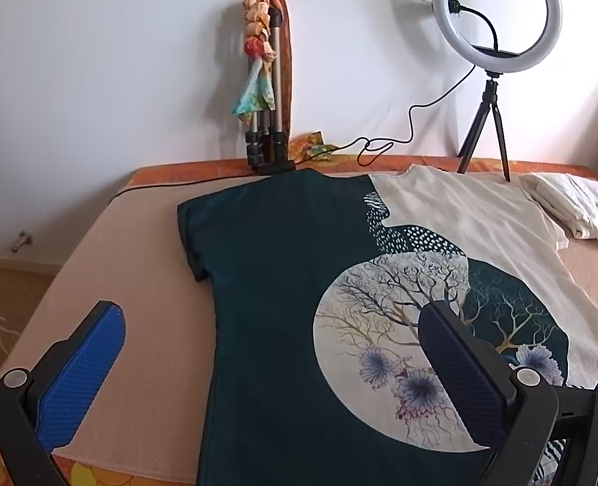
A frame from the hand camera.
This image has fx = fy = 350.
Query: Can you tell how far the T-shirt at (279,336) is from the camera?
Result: Approximately 34.3 cm.
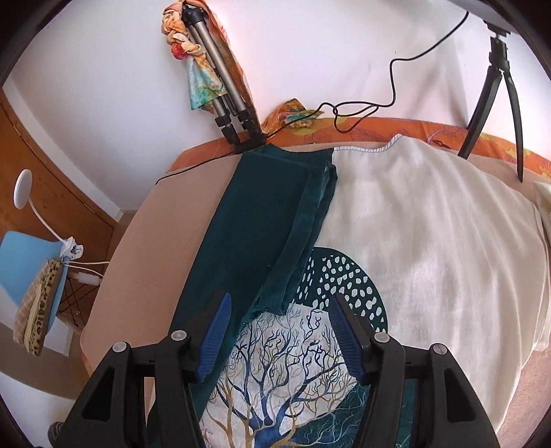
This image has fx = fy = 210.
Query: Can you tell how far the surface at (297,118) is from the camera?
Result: Approximately 34.2 cm.
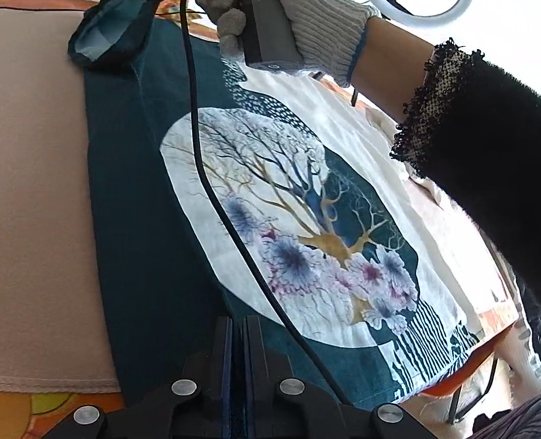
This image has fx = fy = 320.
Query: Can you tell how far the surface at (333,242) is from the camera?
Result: Approximately 27.1 cm.
